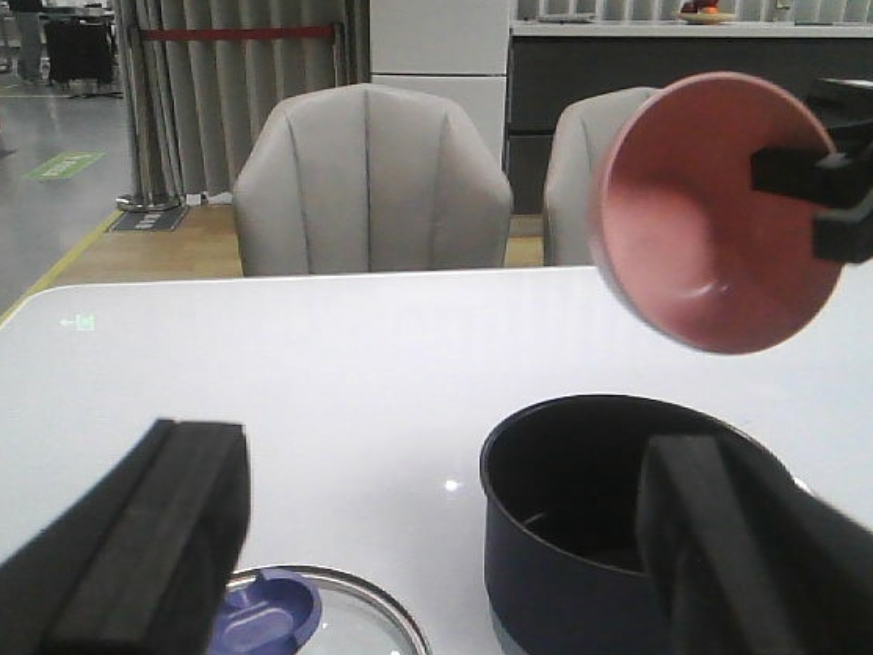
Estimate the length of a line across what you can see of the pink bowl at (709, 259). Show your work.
Real span ≈ 12.8 cm
Edges: (704, 75), (722, 351)
Apparent span = √((722 - 704)² + (351 - 75)²) = 277 px
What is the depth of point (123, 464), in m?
0.102
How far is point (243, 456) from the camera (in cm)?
11.1
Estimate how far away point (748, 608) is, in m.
0.079
